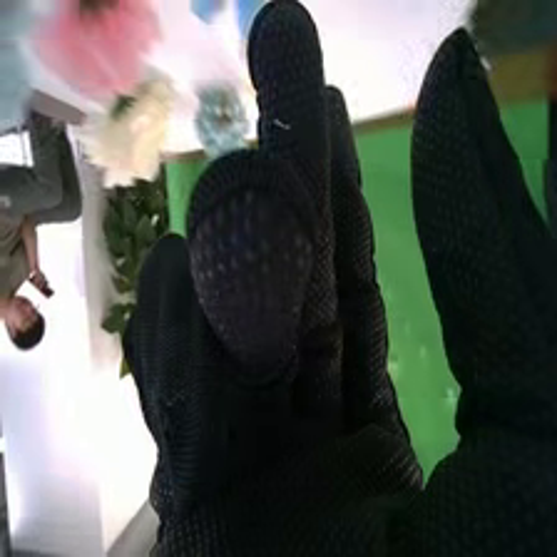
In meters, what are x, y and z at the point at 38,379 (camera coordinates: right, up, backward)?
(-2.219, -0.530, -2.546)

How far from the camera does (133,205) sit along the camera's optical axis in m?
2.652

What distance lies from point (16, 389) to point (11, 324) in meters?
0.909

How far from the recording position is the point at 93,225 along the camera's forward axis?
2.551 meters

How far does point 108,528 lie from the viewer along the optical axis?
2573 millimetres

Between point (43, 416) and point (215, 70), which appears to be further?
point (43, 416)

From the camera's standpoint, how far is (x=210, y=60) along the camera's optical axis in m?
0.199

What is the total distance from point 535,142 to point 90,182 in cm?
303.4

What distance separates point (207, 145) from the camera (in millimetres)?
229

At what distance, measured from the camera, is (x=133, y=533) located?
9.194 feet

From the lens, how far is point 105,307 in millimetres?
2640

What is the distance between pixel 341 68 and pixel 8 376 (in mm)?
3537

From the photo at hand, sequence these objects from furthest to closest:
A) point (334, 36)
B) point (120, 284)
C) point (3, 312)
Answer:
point (120, 284) > point (3, 312) > point (334, 36)

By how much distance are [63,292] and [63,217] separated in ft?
2.022

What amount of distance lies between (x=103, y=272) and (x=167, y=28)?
2942mm

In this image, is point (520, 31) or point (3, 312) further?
point (3, 312)

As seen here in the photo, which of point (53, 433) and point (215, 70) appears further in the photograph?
point (53, 433)

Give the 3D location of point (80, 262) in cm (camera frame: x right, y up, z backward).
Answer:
(-178.1, 7.0, -247.7)

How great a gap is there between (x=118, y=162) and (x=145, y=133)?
0.075ft

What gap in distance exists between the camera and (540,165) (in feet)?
1.127

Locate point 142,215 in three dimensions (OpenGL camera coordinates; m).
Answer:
(-1.328, 0.332, -2.691)

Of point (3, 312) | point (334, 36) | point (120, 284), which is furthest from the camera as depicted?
point (120, 284)

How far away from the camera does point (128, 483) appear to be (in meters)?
2.788
